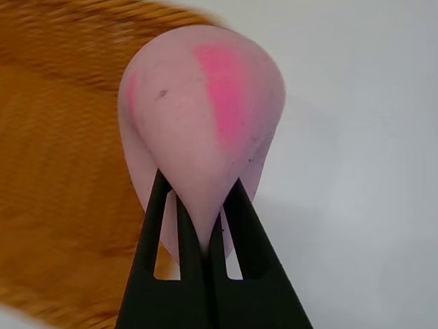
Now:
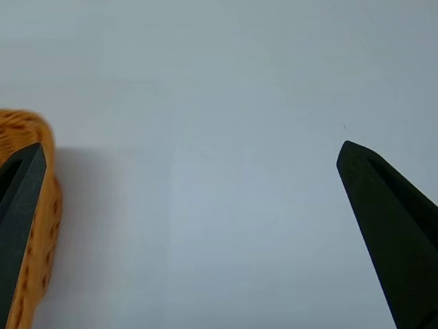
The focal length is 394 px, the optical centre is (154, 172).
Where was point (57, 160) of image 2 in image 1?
hidden
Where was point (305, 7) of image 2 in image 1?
out of view
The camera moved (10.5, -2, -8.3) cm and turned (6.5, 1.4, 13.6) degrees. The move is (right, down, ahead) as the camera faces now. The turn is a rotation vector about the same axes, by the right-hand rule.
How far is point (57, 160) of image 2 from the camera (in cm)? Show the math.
In image 1: hidden, so can't triangulate
Depth by eye ~ 39.1 cm
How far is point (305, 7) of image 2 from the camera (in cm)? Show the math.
In image 1: out of view, so can't triangulate
Depth by eye ~ 37.1 cm
